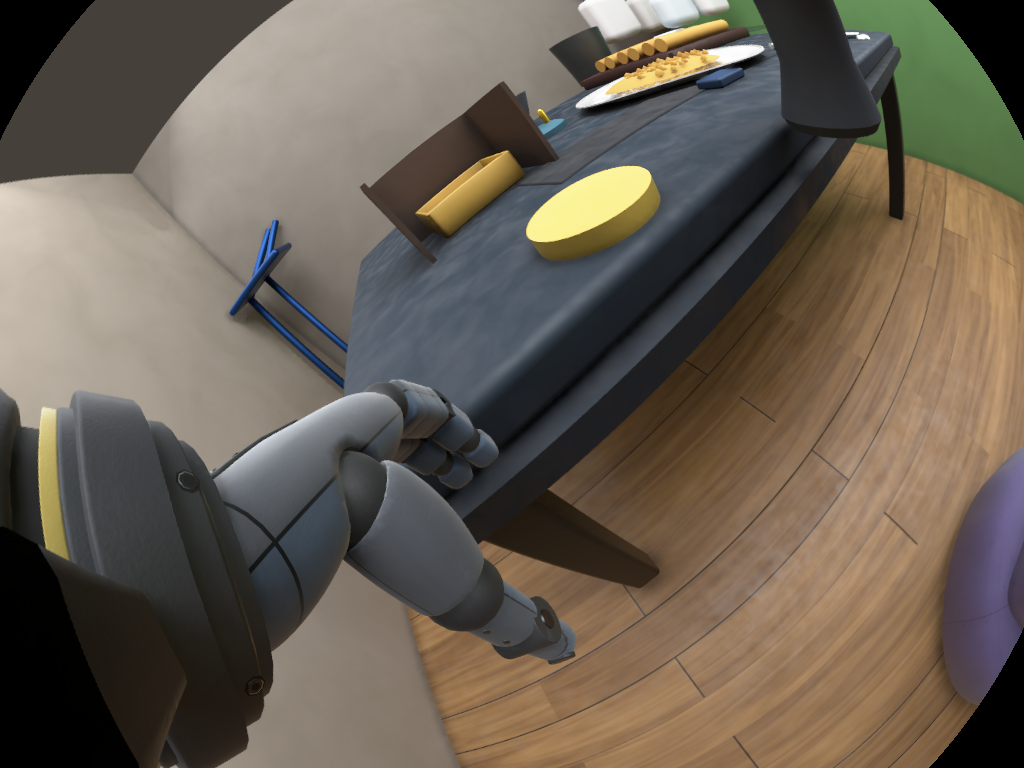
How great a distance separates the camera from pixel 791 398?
2.282 feet

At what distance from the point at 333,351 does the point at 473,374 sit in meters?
2.167

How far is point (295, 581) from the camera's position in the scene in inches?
1.59

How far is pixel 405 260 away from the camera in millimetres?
568

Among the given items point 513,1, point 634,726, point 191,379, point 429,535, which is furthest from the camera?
point 513,1

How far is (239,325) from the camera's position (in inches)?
52.46

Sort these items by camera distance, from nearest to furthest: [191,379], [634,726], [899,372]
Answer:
[634,726] → [899,372] → [191,379]

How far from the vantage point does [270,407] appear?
1203mm

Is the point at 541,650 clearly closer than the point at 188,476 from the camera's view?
No

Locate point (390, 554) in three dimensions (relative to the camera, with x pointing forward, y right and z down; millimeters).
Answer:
(62, -25, 35)

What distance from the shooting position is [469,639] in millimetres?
827

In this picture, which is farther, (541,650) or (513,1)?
(513,1)

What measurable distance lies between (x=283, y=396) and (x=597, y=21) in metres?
2.465

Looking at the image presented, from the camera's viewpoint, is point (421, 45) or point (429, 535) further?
point (421, 45)

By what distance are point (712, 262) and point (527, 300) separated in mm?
143

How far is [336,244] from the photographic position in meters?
1.729

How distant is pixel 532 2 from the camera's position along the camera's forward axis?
1.246 m

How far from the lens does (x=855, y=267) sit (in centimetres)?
69.6

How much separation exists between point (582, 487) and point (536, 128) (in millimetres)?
886

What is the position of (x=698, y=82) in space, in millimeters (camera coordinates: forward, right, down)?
(320, 285, -460)

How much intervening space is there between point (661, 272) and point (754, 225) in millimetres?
108

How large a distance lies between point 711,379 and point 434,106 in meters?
2.031

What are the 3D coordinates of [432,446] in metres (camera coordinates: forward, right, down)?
(0.158, -0.038, 0.030)
